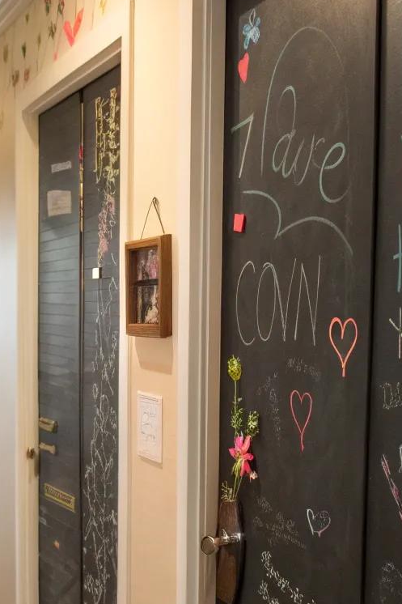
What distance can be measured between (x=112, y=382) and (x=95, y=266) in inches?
13.2

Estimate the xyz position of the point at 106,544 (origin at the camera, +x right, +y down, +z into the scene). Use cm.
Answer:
(-26, 67, 193)

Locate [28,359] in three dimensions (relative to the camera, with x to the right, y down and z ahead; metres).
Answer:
(-0.58, 0.19, 2.40)

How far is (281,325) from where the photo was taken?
131 centimetres

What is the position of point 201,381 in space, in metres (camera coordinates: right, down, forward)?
(0.00, 0.17, 1.48)

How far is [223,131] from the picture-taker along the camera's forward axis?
1499mm

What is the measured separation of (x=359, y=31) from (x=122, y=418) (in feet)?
3.36

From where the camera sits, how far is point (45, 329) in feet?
7.73

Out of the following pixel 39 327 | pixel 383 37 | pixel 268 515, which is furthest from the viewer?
pixel 39 327

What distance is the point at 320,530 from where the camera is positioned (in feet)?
3.93

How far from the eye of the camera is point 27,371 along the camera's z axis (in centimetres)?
239

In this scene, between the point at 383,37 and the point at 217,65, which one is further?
the point at 217,65

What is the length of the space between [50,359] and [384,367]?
56.7 inches

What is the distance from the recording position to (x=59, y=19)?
2211mm

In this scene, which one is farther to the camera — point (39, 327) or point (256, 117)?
point (39, 327)

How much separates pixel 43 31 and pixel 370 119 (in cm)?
151

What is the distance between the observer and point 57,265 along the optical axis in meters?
2.28

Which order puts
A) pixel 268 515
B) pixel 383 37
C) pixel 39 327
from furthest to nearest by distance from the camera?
pixel 39 327, pixel 268 515, pixel 383 37

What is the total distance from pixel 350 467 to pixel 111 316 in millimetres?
955

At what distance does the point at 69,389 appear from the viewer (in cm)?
218

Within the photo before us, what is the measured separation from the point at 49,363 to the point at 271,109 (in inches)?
49.5

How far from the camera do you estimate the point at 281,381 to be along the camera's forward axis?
1310 millimetres
